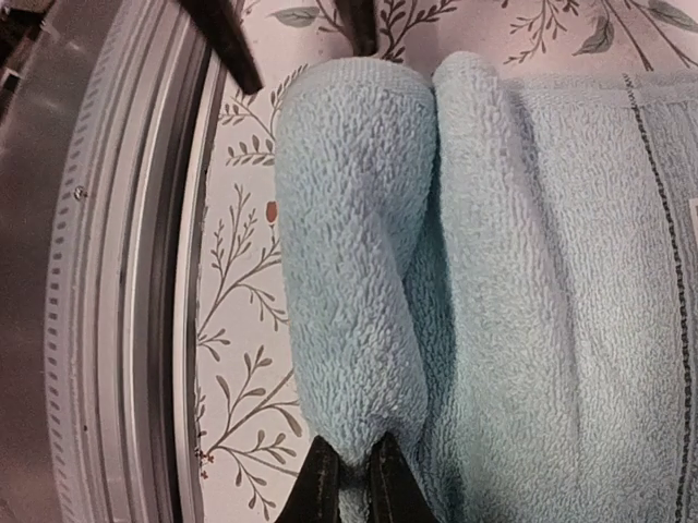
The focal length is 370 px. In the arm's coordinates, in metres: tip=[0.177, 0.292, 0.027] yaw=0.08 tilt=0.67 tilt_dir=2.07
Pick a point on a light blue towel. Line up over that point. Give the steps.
Light blue towel: pixel (507, 327)
Going straight down, the gripper lands at: (355, 448)
Gap right in the picture ≈ 0.040 m
Gap up in the picture ≈ 0.033 m
Picture right, in the arm's axes = (cos(yaw), sin(yaw)) = (cos(0.08), sin(0.08)) = (0.997, 0.080)
Picture up, in the arm's axes = (-sin(yaw), cos(yaw)) = (-0.080, 0.997)
Move = gap right × picture right + gap up × picture up = 0.040 × (0.997, 0.080) + 0.033 × (-0.080, 0.997) = (0.037, 0.036) m
New position = tip + move = (0.177, 0.292) + (0.037, 0.036) = (0.214, 0.328) m
Length of the move = √(0.037² + 0.036²) = 0.052 m
Lined up to begin with (within 0.02 m)? 0.052 ≥ 0.02, so no
